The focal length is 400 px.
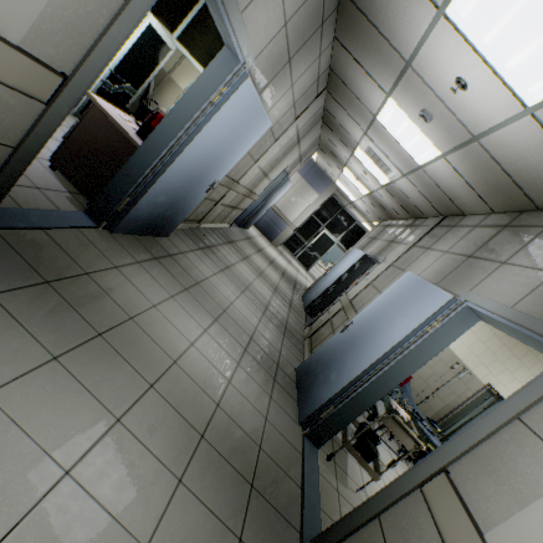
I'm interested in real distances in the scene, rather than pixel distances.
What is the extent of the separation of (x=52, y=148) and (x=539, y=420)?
5262 mm

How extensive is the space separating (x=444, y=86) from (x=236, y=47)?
77.9 inches

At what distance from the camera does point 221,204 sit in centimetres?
784

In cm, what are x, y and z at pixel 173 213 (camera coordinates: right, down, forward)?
(-123, -70, 495)

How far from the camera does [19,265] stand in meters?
2.56

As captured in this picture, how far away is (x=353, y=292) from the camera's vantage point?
25.0 ft

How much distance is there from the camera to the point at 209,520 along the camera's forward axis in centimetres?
213

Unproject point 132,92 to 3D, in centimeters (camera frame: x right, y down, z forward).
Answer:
(-248, -313, 725)

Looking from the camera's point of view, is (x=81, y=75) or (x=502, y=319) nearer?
(x=81, y=75)

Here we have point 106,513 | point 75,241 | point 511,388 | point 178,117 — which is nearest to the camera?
point 106,513

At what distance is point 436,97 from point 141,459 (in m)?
4.23

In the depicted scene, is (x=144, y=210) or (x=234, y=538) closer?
(x=234, y=538)

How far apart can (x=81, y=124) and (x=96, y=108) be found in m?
0.23

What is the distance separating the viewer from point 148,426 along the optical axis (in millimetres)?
2327

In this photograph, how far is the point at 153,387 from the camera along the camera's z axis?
268 centimetres

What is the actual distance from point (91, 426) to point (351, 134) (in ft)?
24.3

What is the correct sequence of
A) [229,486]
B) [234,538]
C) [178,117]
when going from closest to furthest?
[234,538] < [229,486] < [178,117]

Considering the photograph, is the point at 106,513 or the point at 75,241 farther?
the point at 75,241

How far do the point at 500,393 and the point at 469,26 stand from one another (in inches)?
255

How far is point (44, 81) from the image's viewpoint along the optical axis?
1.99 m

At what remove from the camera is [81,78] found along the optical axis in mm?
2218

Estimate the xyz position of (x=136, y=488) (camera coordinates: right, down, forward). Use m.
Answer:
(-0.69, 1.11, 1.90)

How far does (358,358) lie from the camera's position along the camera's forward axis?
14.1 feet
